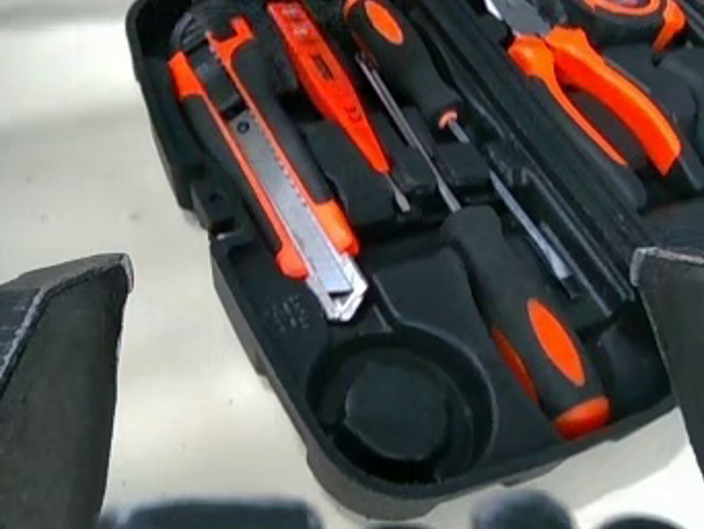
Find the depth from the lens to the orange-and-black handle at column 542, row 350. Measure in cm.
approx. 26.4 cm
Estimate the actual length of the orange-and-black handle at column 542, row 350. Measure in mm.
approx. 90 mm
